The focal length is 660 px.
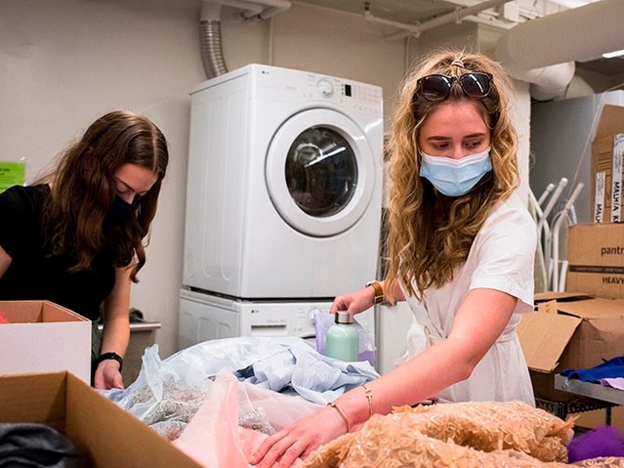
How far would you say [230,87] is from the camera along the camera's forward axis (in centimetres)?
293

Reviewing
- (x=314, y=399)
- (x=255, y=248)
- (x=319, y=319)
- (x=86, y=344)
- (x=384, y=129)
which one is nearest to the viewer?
(x=86, y=344)

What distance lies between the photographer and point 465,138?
52.0 inches

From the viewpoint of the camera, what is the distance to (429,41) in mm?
3986

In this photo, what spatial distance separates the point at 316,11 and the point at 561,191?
67.8 inches

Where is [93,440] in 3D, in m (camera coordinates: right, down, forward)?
(-0.21, 0.20, 0.63)

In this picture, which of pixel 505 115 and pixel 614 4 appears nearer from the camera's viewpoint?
pixel 505 115

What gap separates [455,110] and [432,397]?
55 centimetres

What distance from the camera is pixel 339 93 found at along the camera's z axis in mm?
3038

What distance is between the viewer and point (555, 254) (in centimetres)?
381

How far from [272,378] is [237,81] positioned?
6.28ft

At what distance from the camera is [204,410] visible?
855 mm

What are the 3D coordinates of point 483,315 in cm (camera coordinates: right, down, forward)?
(30, 14, 117)

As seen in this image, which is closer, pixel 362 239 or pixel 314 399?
pixel 314 399

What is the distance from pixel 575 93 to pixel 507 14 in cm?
128

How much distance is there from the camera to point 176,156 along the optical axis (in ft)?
10.9

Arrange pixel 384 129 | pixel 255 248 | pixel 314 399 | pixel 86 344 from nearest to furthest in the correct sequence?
pixel 86 344 → pixel 314 399 → pixel 255 248 → pixel 384 129

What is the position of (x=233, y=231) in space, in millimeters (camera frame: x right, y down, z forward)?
(-340, -13, 2856)

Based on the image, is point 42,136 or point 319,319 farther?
point 42,136

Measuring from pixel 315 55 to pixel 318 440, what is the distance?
10.1ft

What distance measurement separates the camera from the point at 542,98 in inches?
159

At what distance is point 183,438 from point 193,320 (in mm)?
2404

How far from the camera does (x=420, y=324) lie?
157cm
